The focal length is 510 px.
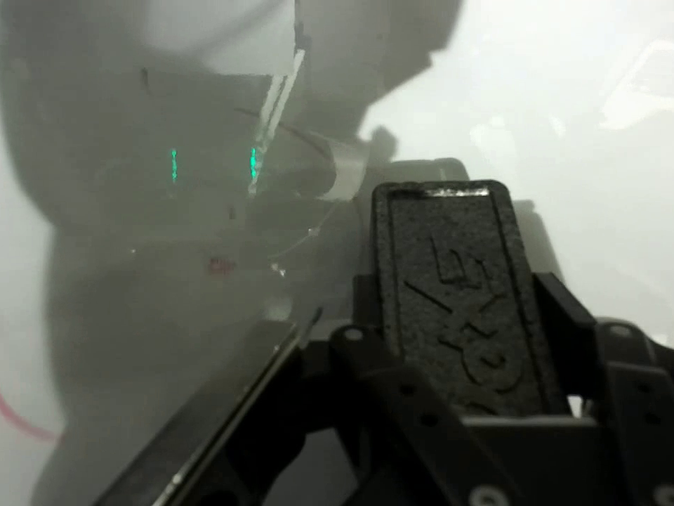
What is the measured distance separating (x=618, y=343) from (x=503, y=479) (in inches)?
2.47

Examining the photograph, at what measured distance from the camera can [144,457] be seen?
8.6 centimetres

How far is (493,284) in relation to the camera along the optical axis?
15.0 cm

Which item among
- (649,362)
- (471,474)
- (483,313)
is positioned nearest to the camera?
(471,474)

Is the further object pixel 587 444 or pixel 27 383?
pixel 27 383

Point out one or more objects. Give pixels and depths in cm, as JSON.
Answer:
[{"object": "red curved stroke", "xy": [12, 415], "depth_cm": 17.3}]

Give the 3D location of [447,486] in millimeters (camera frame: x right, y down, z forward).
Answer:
(15, 32, 69)

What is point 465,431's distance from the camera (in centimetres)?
8.1

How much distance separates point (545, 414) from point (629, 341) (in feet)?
0.09

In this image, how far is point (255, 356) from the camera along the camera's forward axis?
0.11 meters

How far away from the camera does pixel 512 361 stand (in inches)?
5.35

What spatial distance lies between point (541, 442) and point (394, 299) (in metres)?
0.07

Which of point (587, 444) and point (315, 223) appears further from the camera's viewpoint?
point (315, 223)

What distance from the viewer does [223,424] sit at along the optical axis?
0.301 feet

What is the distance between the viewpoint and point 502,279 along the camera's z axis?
0.497ft

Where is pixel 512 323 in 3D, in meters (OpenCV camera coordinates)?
(0.050, 0.020, 0.143)

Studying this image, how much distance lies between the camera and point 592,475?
0.264 ft
